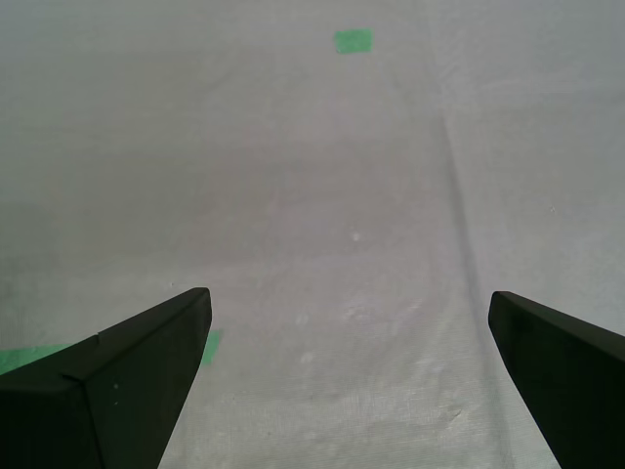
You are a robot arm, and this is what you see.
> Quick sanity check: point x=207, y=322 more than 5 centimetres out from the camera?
yes
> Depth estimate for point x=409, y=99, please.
27.8 centimetres
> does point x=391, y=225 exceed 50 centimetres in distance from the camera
no
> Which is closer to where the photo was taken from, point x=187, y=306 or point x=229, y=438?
point x=187, y=306
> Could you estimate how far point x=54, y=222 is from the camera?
24.5 centimetres
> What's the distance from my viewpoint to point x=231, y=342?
23.0 centimetres
